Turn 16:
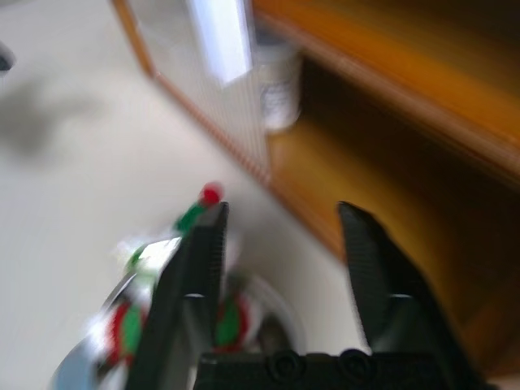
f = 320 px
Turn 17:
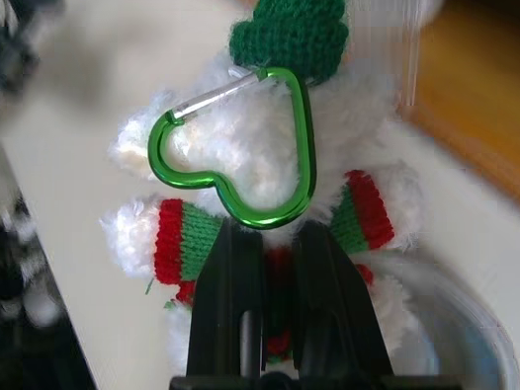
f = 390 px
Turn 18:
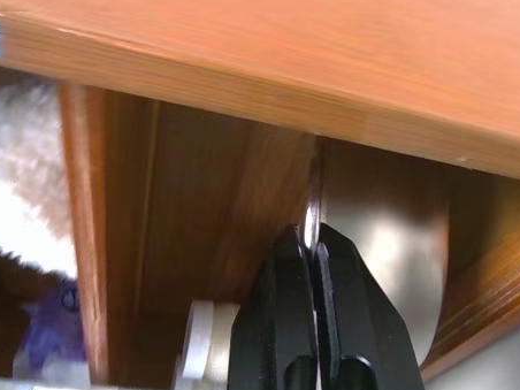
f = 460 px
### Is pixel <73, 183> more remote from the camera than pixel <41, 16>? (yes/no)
yes

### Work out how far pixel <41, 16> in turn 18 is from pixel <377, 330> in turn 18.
About 8.1 centimeters apart.

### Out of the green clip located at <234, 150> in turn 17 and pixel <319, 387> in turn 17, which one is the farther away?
Looks like the green clip located at <234, 150> in turn 17.

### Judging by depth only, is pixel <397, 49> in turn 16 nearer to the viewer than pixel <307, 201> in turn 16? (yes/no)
yes

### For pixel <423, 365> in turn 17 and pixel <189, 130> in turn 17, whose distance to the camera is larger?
That's pixel <423, 365> in turn 17.

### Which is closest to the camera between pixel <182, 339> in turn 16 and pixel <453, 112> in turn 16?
Pixel <182, 339> in turn 16, it seems.

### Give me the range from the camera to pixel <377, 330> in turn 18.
Approximately 7.5 centimeters.

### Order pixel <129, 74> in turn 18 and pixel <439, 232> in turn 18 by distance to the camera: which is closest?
Pixel <129, 74> in turn 18 is nearer the lens.

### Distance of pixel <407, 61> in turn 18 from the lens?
Its depth is about 10.1 centimeters.

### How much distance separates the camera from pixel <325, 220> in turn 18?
The camera is 11.9 centimeters from pixel <325, 220> in turn 18.

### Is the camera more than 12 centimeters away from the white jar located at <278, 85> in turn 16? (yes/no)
yes

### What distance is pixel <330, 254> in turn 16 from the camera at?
Depth: 25.9 centimeters.

